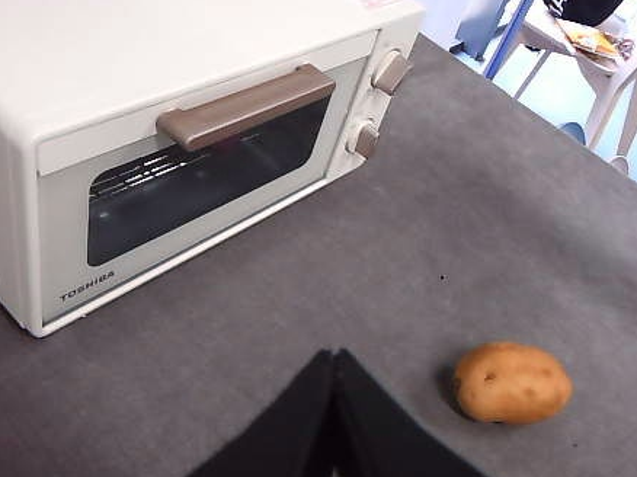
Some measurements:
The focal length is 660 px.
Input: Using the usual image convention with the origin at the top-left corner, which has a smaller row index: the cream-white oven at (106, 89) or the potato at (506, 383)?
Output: The cream-white oven.
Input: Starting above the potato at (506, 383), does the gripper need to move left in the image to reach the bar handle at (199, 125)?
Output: Yes.
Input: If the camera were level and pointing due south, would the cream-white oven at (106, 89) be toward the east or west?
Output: East.
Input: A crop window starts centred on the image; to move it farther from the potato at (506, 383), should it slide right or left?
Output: Left.
